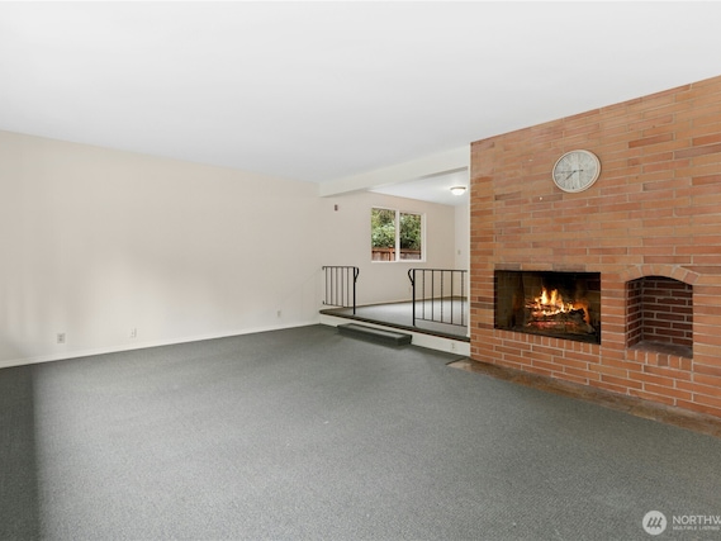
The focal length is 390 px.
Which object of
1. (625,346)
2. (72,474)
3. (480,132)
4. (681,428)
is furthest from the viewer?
(480,132)

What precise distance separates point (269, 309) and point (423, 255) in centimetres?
397

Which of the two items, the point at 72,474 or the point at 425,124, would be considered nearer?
the point at 72,474

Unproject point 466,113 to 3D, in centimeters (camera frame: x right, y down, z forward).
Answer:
(96, -143, 352)

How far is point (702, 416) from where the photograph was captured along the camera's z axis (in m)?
2.79

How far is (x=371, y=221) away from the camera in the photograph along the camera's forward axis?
760 cm

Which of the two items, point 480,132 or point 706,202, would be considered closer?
point 706,202

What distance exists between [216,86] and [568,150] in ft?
10.1

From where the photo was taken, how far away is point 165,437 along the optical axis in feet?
7.93

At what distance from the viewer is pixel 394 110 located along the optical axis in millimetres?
3469

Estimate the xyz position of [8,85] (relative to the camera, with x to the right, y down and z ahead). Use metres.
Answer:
(-2.67, -1.40, 2.88)

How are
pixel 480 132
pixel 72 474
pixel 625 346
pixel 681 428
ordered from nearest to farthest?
1. pixel 72 474
2. pixel 681 428
3. pixel 625 346
4. pixel 480 132

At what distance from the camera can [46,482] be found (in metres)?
1.90

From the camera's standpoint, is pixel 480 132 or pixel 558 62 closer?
pixel 558 62

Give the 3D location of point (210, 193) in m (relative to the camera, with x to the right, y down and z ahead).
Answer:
(-2.09, -1.08, 5.34)

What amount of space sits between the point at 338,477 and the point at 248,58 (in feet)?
8.54

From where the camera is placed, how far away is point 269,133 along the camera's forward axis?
4.05m

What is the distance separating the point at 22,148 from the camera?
13.1 feet

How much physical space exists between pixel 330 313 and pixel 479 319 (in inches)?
112

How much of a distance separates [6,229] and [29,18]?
2.78 m

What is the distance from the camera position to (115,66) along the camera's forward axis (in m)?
2.61

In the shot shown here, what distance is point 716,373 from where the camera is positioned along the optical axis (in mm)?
2782

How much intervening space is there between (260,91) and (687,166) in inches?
129
